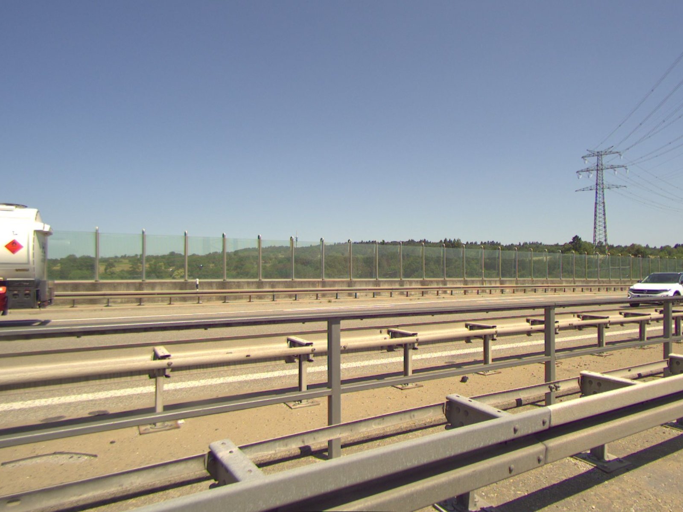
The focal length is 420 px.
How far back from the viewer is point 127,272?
2077 centimetres

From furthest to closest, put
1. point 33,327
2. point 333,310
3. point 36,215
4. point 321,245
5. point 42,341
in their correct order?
point 321,245 → point 333,310 → point 36,215 → point 33,327 → point 42,341

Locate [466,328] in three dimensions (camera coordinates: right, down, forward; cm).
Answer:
(173, 97, 580)

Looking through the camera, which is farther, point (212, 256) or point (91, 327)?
point (212, 256)

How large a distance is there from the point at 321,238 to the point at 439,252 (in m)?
9.77

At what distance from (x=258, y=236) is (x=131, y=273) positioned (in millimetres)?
6773

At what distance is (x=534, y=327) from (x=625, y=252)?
4660cm

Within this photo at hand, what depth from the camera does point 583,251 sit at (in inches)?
1567

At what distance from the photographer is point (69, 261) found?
12.3 meters

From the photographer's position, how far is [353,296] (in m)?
24.9

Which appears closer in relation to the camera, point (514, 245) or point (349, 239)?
point (349, 239)

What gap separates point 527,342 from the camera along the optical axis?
27.4ft

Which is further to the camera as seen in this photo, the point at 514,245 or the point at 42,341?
the point at 514,245

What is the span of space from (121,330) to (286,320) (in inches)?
177

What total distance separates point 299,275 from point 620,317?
64.5 ft

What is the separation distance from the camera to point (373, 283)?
86.3 feet

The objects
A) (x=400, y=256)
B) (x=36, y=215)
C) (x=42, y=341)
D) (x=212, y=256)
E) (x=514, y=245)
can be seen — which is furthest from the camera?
(x=212, y=256)

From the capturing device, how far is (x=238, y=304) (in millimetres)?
19611

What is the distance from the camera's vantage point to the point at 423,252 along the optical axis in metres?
30.0

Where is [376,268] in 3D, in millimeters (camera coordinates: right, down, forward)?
(2345, 787, 27909)

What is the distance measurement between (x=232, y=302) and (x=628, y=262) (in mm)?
42266

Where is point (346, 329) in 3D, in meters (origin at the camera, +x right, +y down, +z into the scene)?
(0.12, 1.79, 10.60)

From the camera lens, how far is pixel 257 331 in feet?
33.9
